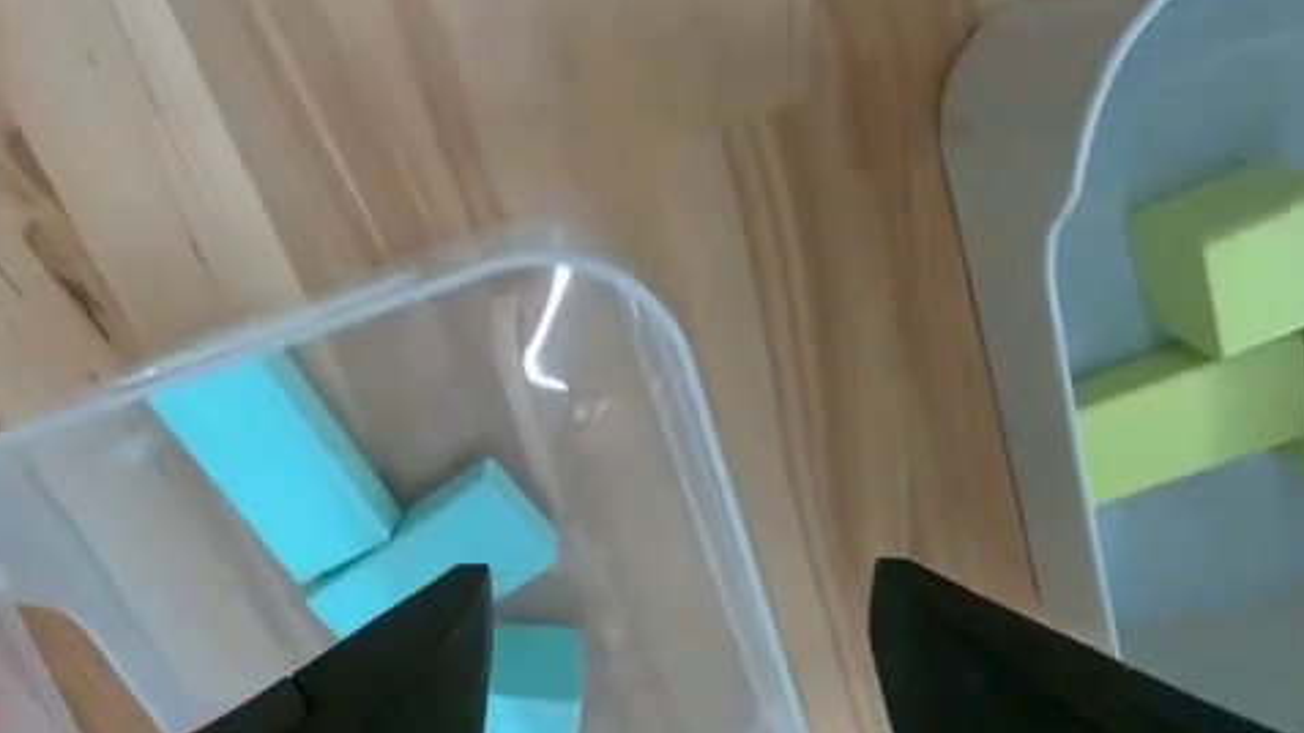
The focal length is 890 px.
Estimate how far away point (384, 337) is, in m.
0.221
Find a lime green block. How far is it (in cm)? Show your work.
Pixel: (1250, 242)
Opposite edges: (1225, 177), (1285, 336)
Size in the image = sqrt((1285 - 1225)**2 + (336 - 177)**2) = 170 px
True size ~ 3.8 cm
Distance from the camera = focal length * true size / size in the image = 890 * 3.8 / 170 = 19.9 cm
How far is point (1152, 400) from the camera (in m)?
0.212
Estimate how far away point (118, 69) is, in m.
0.196
